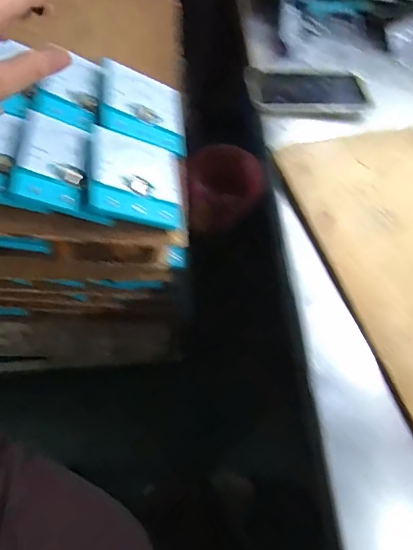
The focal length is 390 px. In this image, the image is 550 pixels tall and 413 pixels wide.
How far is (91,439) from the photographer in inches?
41.39

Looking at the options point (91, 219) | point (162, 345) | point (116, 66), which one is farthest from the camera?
point (162, 345)

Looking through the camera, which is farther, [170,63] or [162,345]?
[162,345]

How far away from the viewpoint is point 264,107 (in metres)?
0.48

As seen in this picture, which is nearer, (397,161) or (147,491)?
(397,161)

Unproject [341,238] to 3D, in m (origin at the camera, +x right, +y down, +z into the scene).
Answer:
(0.139, -0.037, 0.402)

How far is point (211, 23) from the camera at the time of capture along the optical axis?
4.374ft

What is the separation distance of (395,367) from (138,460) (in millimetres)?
884

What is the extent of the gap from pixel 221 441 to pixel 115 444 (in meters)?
0.28

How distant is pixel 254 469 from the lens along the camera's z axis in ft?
3.31

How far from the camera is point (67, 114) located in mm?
454

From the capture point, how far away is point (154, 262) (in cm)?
47.2

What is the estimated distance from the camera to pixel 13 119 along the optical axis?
419 mm

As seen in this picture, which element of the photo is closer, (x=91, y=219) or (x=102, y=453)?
(x=91, y=219)

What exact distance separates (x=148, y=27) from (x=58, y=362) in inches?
29.67

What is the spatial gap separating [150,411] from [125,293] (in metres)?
0.65

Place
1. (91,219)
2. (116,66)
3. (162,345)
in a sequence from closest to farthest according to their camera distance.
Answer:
(91,219)
(116,66)
(162,345)

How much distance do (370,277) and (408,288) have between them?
4.0 centimetres

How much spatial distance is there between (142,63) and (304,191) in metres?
0.35

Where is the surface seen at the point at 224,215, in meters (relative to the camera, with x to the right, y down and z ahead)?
(0.050, -0.169, 1.104)

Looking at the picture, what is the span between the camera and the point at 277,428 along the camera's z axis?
103.6cm

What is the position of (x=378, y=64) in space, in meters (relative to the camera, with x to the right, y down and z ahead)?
(0.260, -0.318, 0.587)

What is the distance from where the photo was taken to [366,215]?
419mm
